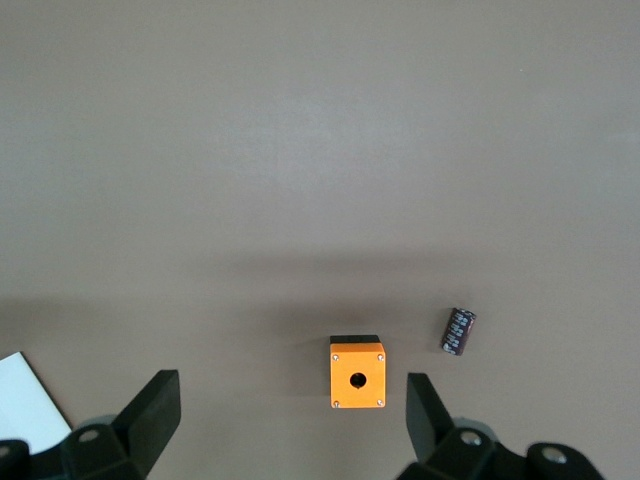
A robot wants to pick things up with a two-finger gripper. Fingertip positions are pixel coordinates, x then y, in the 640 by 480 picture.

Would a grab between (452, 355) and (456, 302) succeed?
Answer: Yes

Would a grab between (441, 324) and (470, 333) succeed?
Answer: Yes

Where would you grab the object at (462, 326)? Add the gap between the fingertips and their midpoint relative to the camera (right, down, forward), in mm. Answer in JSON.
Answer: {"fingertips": [[438, 319], [474, 335]], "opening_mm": 59, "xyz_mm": [195, 124, 559]}

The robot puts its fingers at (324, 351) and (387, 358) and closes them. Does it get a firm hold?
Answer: Yes

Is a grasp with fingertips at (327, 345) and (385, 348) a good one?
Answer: Yes

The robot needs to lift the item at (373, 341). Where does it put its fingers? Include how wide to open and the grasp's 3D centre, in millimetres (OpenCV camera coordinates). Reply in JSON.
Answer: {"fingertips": [[323, 370], [388, 368]], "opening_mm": 90, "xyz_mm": [47, 179, 541]}

